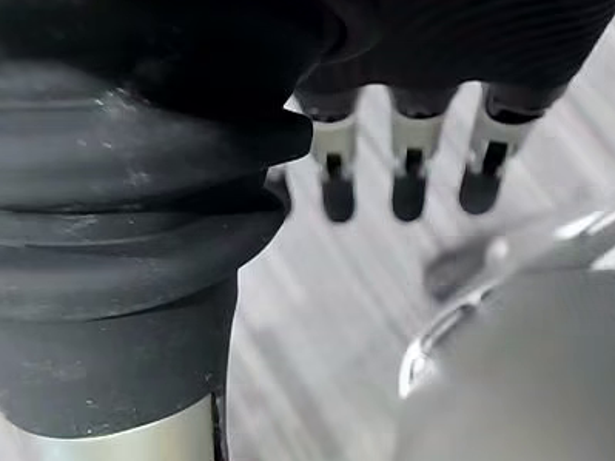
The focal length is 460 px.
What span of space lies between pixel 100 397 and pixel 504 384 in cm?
18.7

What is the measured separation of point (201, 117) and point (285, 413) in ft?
1.886

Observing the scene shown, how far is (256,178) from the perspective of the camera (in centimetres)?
7.6

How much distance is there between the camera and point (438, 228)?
1.919 ft

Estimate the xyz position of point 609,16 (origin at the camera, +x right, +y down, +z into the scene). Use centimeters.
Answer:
(5.9, -4.1, 9.1)

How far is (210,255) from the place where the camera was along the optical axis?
6.5cm

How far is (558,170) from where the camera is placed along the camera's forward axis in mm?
575

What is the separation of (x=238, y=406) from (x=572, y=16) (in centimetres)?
58.8

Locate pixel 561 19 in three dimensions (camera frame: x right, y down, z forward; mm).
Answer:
(44, -36, 82)

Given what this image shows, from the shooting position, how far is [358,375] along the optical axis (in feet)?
1.878

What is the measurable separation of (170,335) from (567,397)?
16.4 cm

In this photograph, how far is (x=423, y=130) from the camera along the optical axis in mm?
151

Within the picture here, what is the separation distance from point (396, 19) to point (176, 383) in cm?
6.9

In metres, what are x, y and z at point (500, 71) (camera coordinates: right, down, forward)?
(0.039, -0.032, 0.096)

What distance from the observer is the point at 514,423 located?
7.30 inches

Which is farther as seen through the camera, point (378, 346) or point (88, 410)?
point (378, 346)

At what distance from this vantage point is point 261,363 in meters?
0.595

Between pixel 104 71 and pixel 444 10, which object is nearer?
pixel 104 71

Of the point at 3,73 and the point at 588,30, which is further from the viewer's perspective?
the point at 588,30

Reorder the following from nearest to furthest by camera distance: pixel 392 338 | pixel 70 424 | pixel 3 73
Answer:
pixel 3 73
pixel 70 424
pixel 392 338

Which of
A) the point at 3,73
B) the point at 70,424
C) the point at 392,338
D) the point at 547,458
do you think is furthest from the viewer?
the point at 392,338

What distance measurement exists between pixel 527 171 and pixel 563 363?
45.1cm

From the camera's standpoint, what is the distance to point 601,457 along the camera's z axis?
0.469ft
